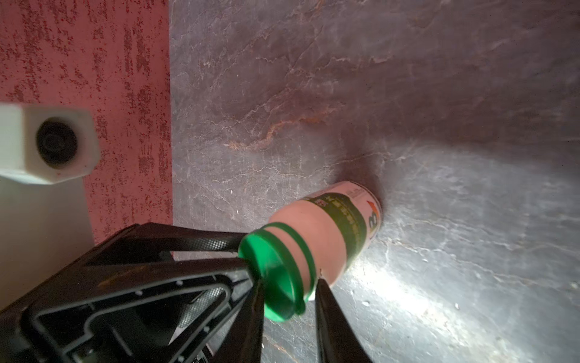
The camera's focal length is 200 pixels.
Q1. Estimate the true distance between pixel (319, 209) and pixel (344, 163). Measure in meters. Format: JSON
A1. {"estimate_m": 0.078}

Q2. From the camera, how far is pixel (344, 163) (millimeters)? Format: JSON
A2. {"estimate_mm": 178}

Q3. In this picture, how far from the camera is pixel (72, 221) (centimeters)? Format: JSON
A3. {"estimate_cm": 11.2}

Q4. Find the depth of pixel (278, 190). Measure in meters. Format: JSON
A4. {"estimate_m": 0.238}

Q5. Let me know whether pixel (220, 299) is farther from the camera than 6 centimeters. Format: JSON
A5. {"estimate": true}

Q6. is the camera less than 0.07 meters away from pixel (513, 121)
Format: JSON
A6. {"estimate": false}

